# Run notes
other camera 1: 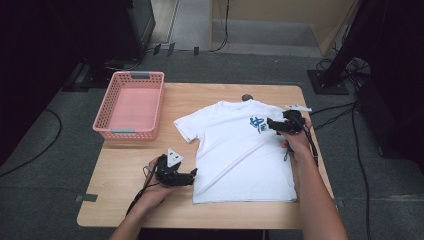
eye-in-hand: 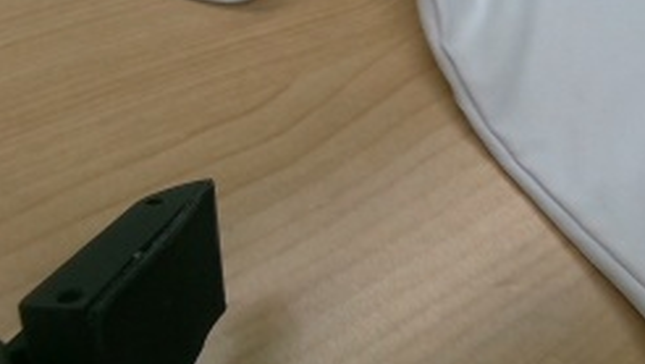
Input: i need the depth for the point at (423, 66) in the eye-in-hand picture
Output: about 14.9 centimetres
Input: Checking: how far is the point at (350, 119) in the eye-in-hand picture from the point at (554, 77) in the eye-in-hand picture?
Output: about 5.4 centimetres
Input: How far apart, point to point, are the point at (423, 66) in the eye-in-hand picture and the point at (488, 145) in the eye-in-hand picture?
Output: about 3.0 centimetres
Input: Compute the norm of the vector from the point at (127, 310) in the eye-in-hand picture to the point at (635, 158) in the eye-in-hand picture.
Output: about 11.5 centimetres
